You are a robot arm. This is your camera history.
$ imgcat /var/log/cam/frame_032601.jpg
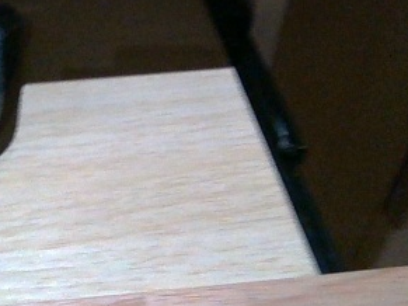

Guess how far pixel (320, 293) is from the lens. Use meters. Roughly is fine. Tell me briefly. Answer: I'd say 0.14 meters.
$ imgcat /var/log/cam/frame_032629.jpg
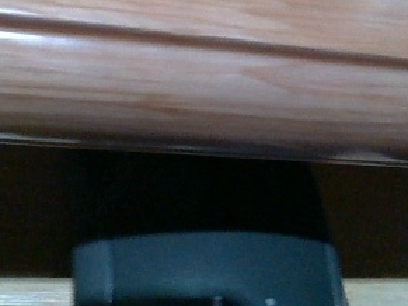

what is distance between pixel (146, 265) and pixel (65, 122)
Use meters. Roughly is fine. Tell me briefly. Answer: About 0.04 meters, straight-line.
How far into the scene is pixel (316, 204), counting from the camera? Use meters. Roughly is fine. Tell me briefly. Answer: 0.12 meters, roughly.
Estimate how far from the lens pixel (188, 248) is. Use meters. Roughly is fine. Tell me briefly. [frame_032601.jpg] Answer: Roughly 0.17 meters from the viewpoint.
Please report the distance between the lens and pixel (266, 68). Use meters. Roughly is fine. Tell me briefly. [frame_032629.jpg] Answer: It's 0.07 meters away.
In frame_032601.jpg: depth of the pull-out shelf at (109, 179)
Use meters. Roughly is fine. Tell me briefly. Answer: Roughly 0.19 meters.
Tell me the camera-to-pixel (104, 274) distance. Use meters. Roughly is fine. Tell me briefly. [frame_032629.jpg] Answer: The camera is 0.10 meters from pixel (104, 274).
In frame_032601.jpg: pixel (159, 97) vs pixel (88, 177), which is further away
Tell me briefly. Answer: Pixel (159, 97).
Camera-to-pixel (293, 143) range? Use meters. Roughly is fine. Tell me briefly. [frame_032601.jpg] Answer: Estimated at 0.20 meters.
